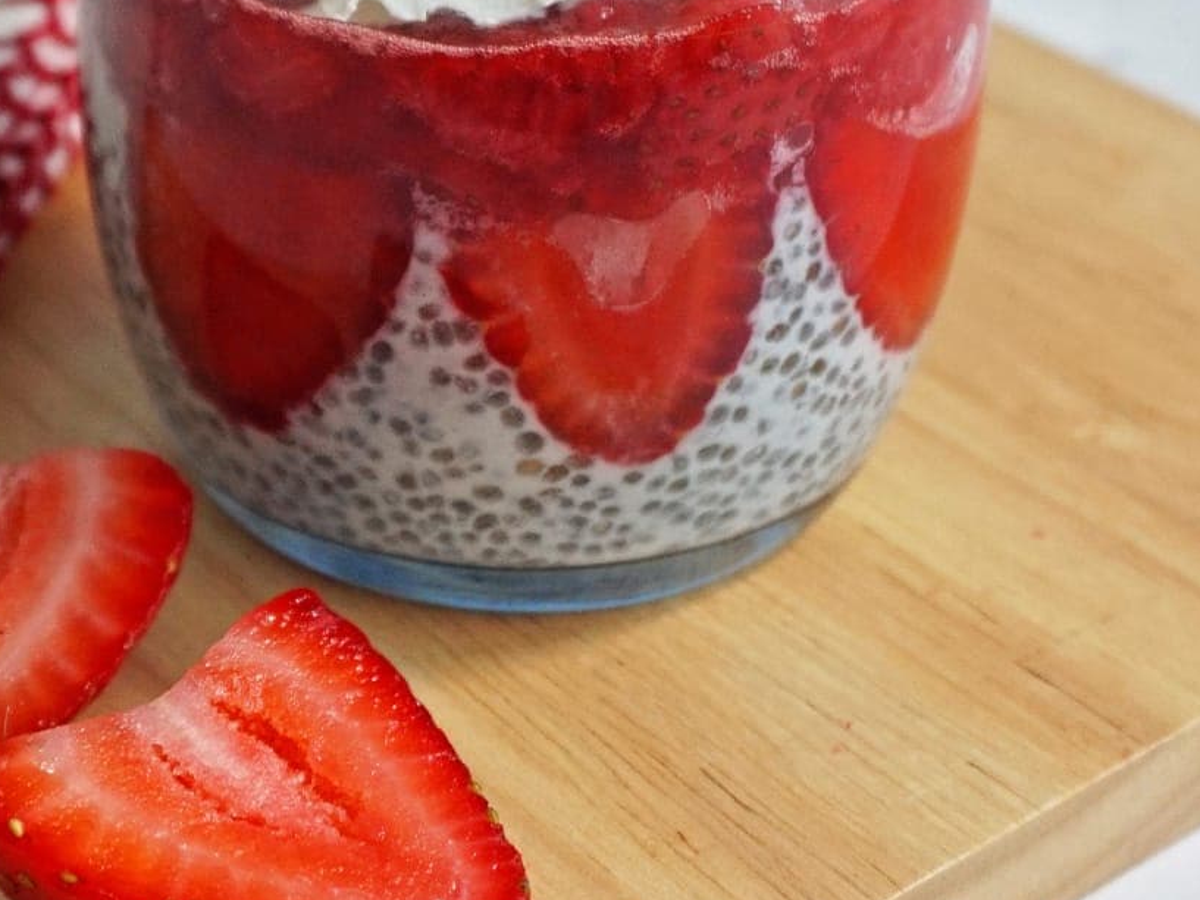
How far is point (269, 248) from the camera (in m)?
0.472
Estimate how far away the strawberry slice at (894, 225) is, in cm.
47.6
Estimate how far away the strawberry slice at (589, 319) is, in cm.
46.2
